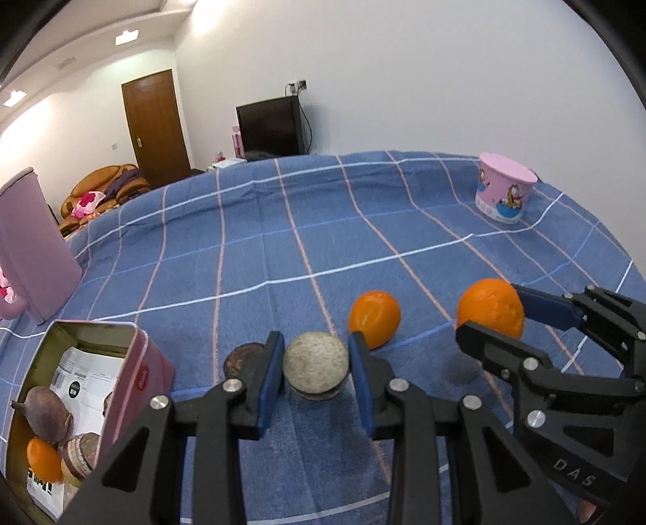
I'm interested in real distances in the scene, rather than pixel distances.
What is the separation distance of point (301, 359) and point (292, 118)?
5.105 ft

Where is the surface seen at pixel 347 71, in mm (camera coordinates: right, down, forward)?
(168, -1099, 978)

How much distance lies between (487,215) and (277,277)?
0.320 metres

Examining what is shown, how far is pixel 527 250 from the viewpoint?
23.0cm

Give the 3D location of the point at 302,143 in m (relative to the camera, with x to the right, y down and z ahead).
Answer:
(-0.085, -0.835, 1.396)

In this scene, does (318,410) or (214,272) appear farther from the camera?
(214,272)

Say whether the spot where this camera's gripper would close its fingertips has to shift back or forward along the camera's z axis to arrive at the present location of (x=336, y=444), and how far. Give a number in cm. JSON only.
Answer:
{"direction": "back", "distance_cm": 1.8}

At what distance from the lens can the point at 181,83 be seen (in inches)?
99.23

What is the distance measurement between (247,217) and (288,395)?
234 millimetres

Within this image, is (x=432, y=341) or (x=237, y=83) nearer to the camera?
(x=432, y=341)

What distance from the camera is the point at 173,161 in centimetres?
328.1

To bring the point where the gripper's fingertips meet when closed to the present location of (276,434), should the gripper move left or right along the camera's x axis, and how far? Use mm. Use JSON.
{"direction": "left", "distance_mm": 22}

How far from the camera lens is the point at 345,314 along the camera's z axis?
187 millimetres

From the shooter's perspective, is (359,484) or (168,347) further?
(168,347)

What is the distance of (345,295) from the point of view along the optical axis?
20.2 cm

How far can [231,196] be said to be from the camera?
1.006 ft

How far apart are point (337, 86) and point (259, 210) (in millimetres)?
1271

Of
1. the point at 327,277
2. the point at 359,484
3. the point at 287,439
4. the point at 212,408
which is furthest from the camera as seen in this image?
the point at 327,277

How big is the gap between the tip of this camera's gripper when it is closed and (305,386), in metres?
0.032

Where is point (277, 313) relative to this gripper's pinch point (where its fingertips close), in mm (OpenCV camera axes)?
(-30, -5, 61)

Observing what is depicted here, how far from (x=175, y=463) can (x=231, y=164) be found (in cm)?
210.7

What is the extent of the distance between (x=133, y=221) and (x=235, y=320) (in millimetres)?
266

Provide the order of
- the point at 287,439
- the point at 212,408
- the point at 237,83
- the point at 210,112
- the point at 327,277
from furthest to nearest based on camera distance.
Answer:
the point at 210,112, the point at 237,83, the point at 327,277, the point at 287,439, the point at 212,408

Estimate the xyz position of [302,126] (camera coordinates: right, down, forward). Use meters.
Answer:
(-0.090, -0.993, 1.419)

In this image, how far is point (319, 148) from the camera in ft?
4.772

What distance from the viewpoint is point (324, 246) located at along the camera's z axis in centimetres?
25.9

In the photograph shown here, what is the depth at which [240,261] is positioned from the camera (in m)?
0.250
